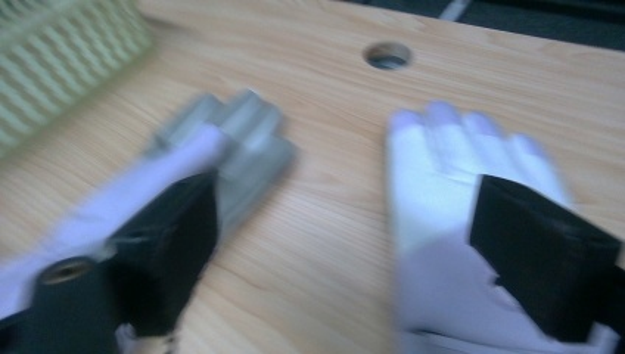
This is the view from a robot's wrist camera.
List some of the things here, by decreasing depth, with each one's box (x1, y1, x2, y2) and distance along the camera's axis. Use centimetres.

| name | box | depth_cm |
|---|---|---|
| light green plastic basket | [0, 0, 152, 159] | 29.2 |
| white glove | [0, 124, 227, 319] | 20.8 |
| white glove | [388, 102, 615, 354] | 16.1 |

